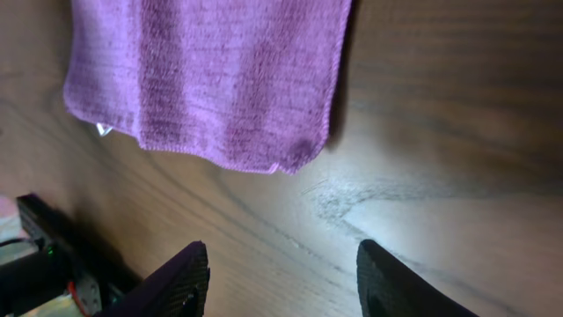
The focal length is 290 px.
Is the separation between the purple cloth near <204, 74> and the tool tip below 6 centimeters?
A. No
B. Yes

A

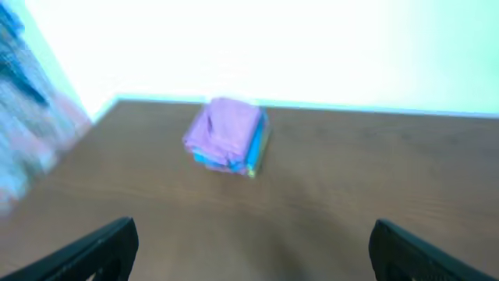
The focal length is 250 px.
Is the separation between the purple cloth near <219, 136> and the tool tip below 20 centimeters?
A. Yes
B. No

B

